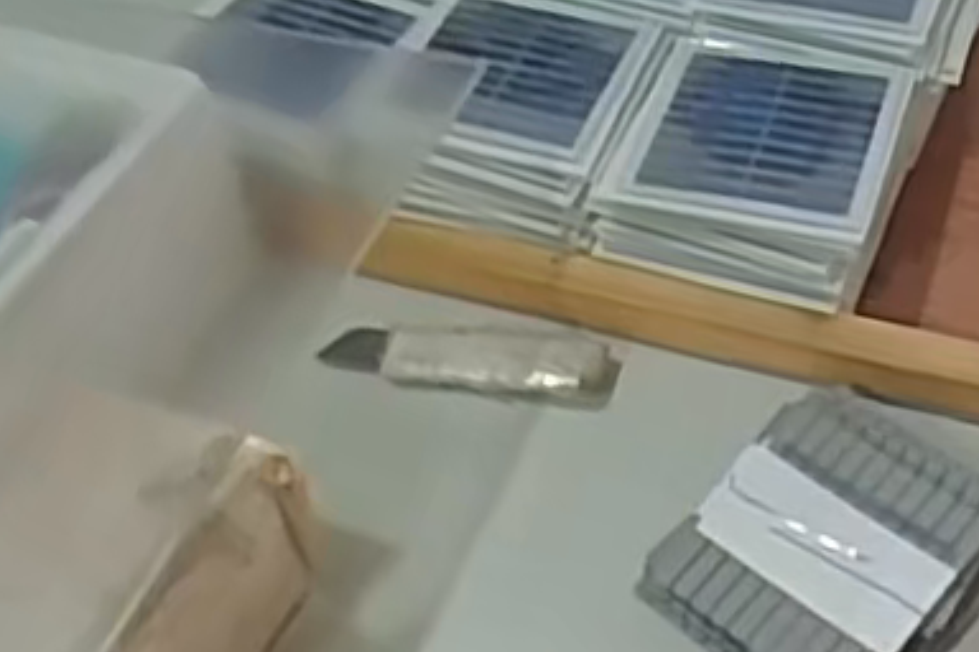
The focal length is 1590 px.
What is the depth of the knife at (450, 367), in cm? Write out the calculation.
Edge pixels: (321, 348), (617, 384)
Actual size across the view: about 11.1 cm
Size in pixels = sqrt((617 - 321)^2 + (384 - 348)^2) = 298 px
Depth = focal length * actual size / size in pixels = 1590 * 11.1 / 298 = 59.2 cm
